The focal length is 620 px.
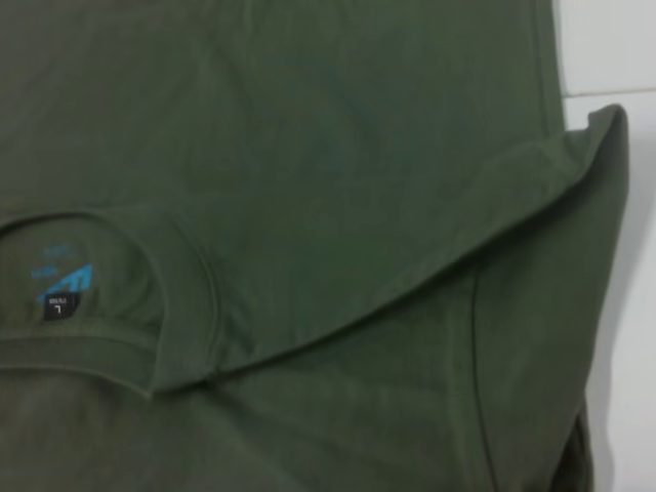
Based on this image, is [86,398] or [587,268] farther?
[86,398]

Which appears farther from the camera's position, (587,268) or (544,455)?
(587,268)

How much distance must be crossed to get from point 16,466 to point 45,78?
273 mm

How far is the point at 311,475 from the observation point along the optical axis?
0.23 meters

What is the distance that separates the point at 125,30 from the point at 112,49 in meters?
0.02

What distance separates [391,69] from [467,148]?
0.07 meters

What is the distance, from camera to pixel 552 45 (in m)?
0.31

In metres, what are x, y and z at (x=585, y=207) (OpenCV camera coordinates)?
(0.099, -0.016, 0.248)

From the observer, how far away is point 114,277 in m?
0.32

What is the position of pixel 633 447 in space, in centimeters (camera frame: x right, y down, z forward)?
(9.9, 6.6, 20.7)

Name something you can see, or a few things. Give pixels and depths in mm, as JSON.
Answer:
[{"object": "small blue label", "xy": [65, 282], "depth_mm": 324}]

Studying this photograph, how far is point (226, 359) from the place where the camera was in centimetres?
27.1

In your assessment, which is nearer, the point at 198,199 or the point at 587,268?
the point at 587,268

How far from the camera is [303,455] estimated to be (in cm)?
23.7

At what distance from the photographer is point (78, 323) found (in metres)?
0.31

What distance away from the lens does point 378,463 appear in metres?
0.23

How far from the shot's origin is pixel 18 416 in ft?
0.94

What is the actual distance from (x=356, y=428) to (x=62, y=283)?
18.0 cm
